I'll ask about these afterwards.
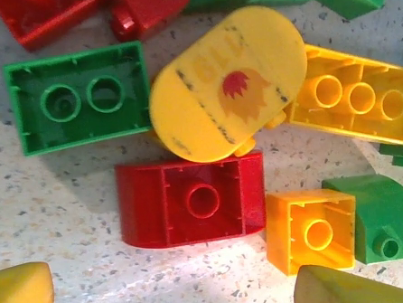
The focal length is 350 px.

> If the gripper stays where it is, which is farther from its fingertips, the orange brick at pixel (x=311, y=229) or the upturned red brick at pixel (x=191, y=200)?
the orange brick
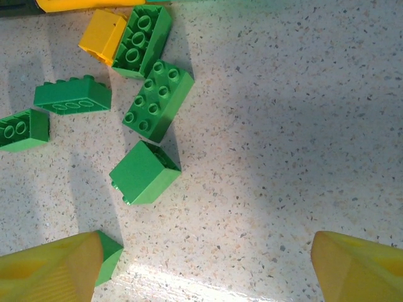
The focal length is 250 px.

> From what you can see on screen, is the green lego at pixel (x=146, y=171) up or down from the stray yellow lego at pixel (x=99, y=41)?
down
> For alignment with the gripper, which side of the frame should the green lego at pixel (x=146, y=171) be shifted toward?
right
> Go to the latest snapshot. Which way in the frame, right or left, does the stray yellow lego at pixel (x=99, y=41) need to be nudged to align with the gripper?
right
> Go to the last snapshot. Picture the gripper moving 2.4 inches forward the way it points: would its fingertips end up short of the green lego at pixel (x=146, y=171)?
yes
